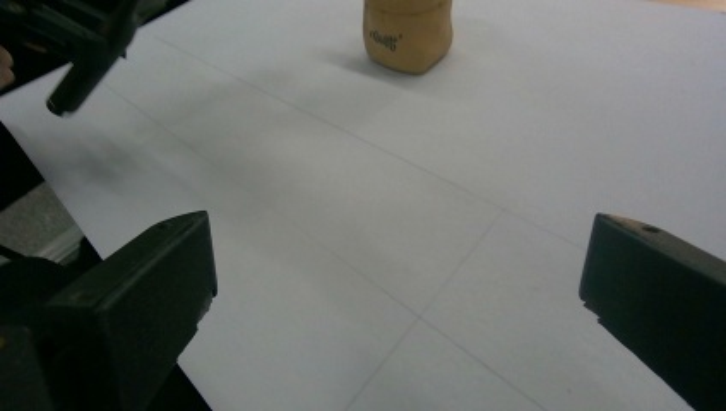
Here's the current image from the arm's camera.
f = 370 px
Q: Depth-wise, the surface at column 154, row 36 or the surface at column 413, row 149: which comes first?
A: the surface at column 413, row 149
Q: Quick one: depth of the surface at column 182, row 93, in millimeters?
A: 396 mm
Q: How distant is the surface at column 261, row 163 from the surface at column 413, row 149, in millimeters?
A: 125 mm
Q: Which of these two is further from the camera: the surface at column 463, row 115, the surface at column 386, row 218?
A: the surface at column 463, row 115
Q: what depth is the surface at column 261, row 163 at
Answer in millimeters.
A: 309 mm
